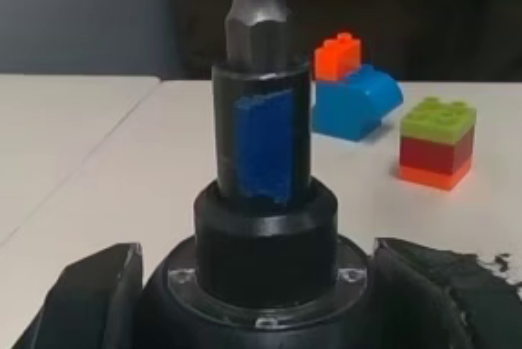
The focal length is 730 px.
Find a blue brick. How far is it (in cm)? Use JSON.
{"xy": [351, 106], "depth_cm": 44.5}
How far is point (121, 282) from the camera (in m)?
0.083
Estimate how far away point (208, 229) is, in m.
0.080
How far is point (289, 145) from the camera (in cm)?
7.6
